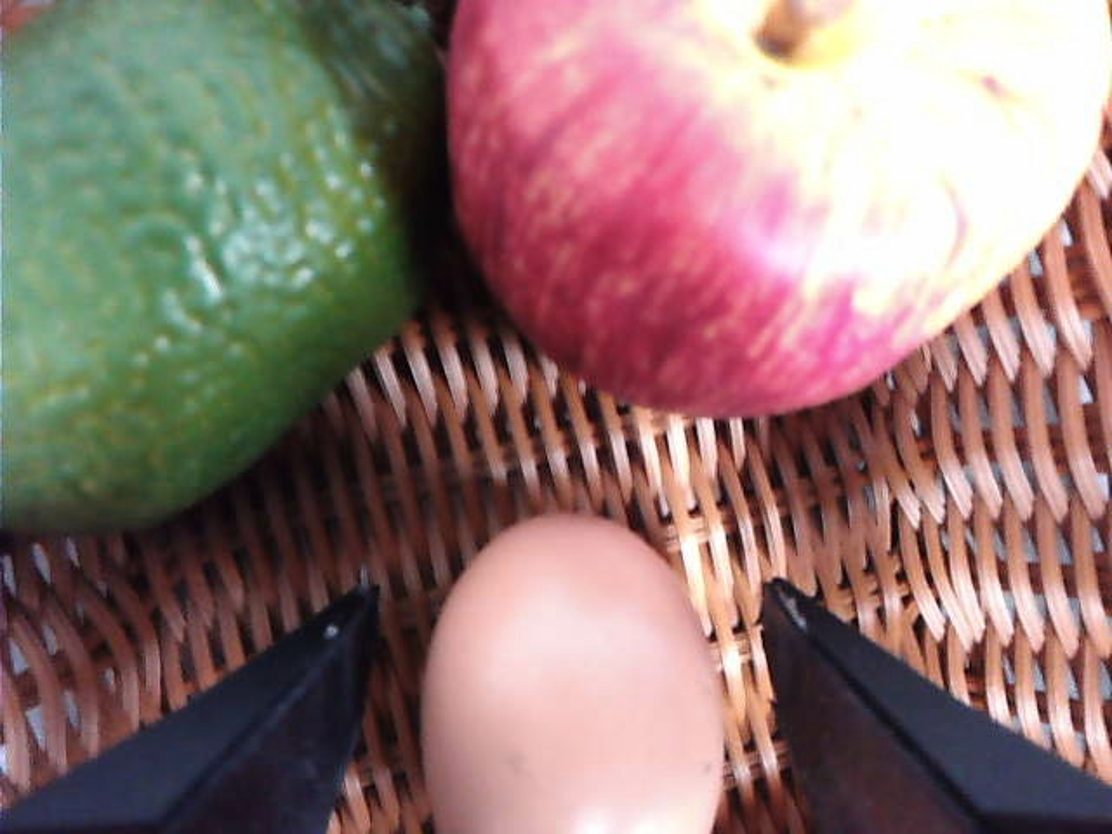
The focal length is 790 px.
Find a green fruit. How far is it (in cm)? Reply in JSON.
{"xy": [226, 164], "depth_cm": 8.1}
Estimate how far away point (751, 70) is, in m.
0.07
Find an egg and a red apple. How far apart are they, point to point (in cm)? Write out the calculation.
Egg: at (574, 694), depth ≈ 10.2 cm
Red apple: at (727, 204), depth ≈ 6.9 cm
Gap in the image plane ≈ 5.6 cm
Depth gap = 10.2 - 6.9 = 3.3 cm
Distance = sqrt(gap in the image plane^2 + depth gap^2) = sqrt(5.6^2 + 3.3^2) = 6.5 cm
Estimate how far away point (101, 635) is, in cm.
12.4
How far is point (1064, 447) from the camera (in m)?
0.12
